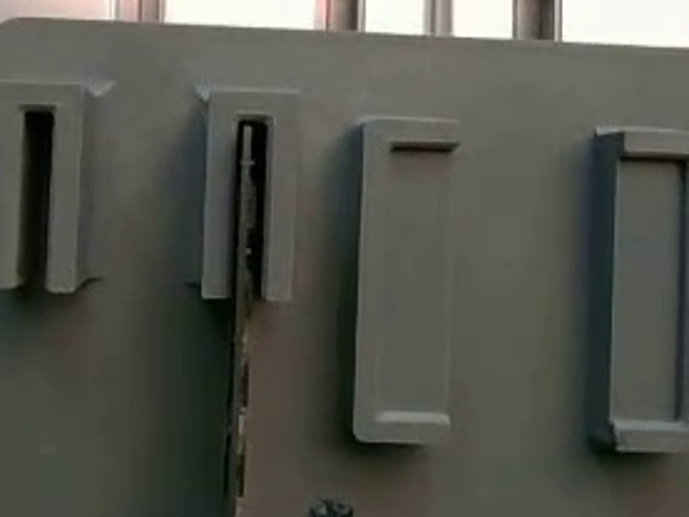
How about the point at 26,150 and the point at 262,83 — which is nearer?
the point at 26,150

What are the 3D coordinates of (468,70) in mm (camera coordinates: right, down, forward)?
(24, -36, 193)

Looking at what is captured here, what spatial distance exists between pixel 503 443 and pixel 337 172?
61 mm

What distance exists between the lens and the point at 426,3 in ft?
0.646

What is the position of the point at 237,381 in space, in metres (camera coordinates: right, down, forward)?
(-0.018, 0.020, 0.168)

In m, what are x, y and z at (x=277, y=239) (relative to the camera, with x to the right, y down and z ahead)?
(-0.011, -0.003, 0.166)

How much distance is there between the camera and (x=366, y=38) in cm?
18.9

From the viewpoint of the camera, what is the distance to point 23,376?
0.183 m

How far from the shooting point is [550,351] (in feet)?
0.655

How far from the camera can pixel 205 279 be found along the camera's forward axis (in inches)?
6.52

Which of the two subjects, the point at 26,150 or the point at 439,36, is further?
the point at 439,36

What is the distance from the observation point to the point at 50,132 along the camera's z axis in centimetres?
16.4

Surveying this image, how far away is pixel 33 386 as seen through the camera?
18.4cm

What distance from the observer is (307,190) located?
7.41 inches

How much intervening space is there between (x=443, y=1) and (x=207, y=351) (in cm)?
8.3

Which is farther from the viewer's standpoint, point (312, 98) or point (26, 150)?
point (312, 98)

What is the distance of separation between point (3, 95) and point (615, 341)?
0.388 feet

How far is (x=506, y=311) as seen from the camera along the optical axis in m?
0.197

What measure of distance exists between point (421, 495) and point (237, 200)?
0.072m

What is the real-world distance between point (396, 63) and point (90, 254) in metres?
0.069
